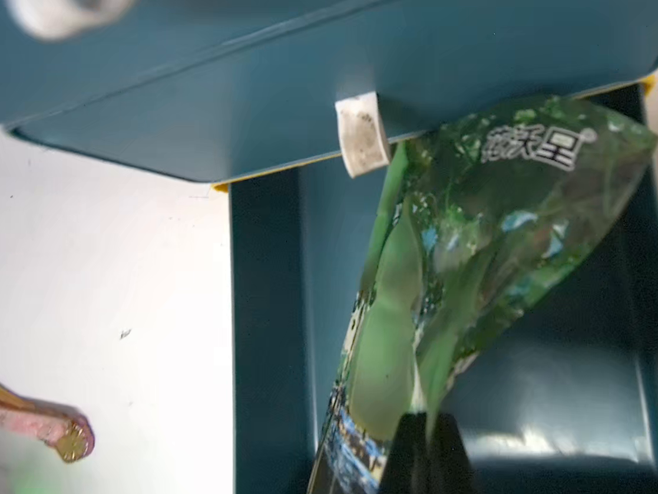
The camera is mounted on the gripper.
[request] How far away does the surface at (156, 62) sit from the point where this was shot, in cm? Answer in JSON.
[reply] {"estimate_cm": 9.3}
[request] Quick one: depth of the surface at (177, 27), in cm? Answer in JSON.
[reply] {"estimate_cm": 8.1}
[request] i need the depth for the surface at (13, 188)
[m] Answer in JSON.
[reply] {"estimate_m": 0.394}
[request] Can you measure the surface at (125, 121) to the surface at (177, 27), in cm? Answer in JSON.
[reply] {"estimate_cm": 4.9}
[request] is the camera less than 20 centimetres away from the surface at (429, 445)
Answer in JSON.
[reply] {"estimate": true}
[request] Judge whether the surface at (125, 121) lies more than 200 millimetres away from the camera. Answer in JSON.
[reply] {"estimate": false}
